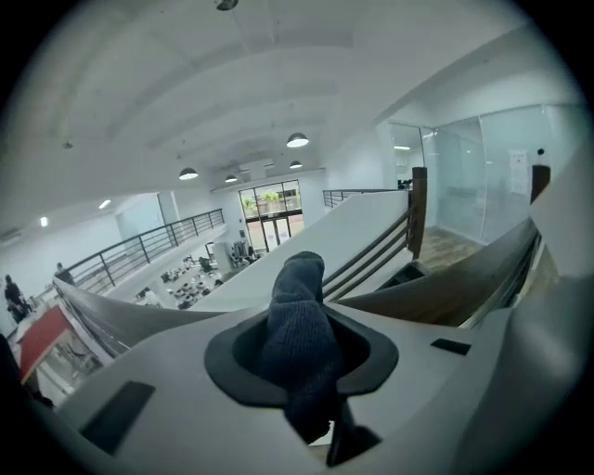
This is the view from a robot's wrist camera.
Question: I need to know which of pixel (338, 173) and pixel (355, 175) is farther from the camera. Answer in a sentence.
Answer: It's pixel (338, 173).

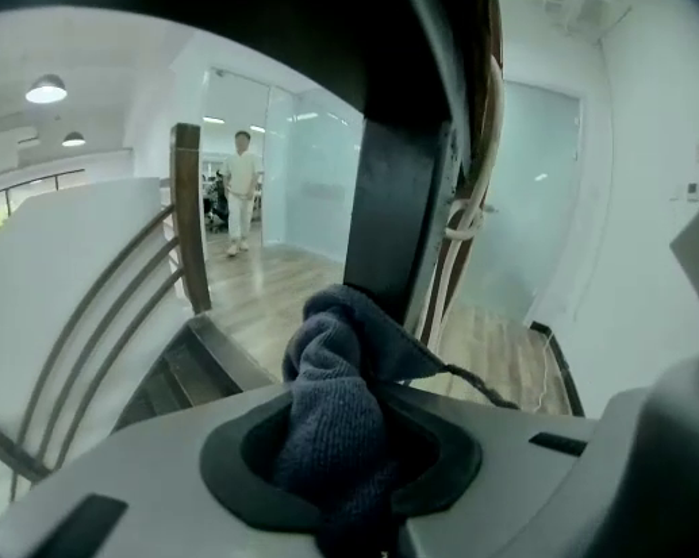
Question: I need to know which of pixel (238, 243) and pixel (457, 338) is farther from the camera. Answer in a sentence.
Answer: It's pixel (238, 243).

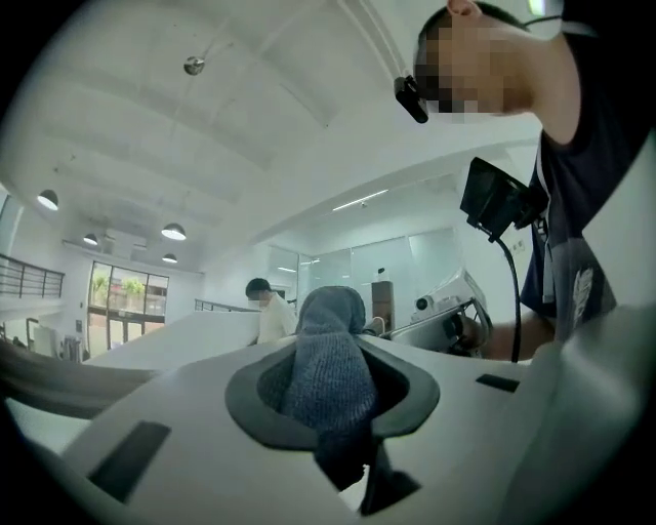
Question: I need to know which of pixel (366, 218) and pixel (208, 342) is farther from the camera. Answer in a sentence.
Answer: It's pixel (366, 218).

